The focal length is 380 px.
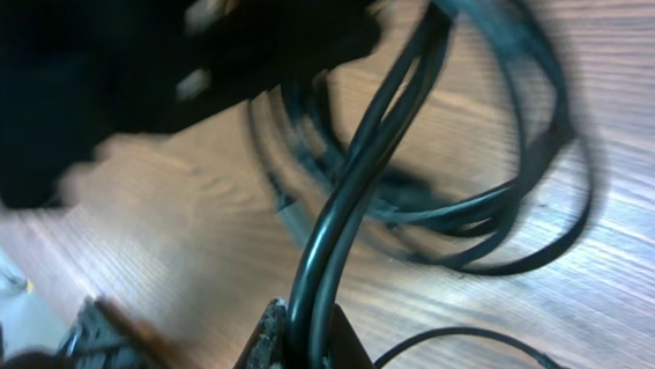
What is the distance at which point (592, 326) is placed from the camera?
26.1 centimetres

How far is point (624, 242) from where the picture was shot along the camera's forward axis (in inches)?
10.45

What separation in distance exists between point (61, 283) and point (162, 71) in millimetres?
571

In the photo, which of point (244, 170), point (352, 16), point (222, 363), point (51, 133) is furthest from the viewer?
point (244, 170)

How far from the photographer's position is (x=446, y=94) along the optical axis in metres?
0.348

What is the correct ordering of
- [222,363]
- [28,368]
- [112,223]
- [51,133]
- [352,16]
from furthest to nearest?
[112,223] → [222,363] → [28,368] → [352,16] → [51,133]

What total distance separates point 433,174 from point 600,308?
0.151 meters

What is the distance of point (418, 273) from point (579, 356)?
0.393 feet

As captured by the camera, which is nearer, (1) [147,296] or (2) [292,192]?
(2) [292,192]

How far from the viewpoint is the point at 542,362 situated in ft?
0.876

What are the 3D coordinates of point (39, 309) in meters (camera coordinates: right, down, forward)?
(-0.415, 0.180, 0.525)

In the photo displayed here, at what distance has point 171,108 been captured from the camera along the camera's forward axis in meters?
0.099

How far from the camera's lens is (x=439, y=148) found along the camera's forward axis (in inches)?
13.28

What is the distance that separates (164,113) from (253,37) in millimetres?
32

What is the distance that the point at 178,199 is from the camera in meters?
0.460

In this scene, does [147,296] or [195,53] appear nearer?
[195,53]

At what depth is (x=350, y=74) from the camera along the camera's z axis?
396mm

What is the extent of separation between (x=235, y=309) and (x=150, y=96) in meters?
0.334

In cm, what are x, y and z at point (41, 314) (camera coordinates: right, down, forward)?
(-41.0, 18.6, 52.1)

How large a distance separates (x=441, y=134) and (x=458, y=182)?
47 millimetres

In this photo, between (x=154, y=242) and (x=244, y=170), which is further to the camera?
(x=154, y=242)

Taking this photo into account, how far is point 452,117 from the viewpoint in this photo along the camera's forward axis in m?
0.340

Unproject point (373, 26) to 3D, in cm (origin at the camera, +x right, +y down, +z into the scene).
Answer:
(1.5, -5.0, 11.8)
